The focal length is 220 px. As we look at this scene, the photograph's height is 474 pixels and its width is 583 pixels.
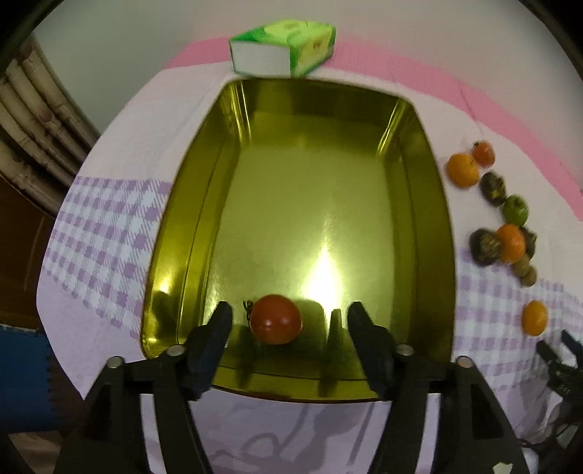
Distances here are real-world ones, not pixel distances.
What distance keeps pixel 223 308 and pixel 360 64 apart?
38.3cm

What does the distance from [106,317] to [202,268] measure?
0.361ft

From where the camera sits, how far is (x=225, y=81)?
23.6 centimetres

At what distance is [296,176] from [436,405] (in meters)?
0.228

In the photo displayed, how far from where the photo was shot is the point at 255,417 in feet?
0.406

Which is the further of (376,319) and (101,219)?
(101,219)

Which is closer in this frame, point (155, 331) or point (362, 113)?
point (155, 331)

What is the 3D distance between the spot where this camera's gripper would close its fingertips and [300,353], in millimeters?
37

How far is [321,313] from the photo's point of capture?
0.481ft

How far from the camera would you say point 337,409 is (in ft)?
0.411

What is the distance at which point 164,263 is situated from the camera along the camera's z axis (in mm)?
125

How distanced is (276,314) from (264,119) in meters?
0.188

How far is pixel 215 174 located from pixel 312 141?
9.2 cm

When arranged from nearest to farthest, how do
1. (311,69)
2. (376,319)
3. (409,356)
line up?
1. (409,356)
2. (376,319)
3. (311,69)

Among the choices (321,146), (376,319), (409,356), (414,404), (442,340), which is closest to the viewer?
(414,404)

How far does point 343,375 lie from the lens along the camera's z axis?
5.22 inches

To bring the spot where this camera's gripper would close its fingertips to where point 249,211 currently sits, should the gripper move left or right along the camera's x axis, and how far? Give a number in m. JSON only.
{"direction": "left", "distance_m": 0.031}

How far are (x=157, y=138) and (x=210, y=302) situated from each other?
7.81 inches

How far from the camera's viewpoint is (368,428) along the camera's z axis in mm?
118

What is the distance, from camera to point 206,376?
70 millimetres

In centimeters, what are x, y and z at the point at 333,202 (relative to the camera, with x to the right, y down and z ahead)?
(3.4, -3.5, 17.2)

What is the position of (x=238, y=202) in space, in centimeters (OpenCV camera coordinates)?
(-4.1, -3.6, 17.3)

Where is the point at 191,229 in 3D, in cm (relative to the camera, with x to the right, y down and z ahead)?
(-7.4, -1.4, 15.6)

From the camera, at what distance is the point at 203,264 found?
15.7 centimetres

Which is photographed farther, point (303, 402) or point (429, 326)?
point (429, 326)

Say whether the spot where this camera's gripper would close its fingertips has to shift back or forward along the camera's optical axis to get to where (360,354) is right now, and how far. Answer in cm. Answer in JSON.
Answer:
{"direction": "back", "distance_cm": 4.4}

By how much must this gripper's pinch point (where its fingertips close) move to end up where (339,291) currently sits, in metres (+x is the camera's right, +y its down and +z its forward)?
(0.034, -0.005, 0.021)
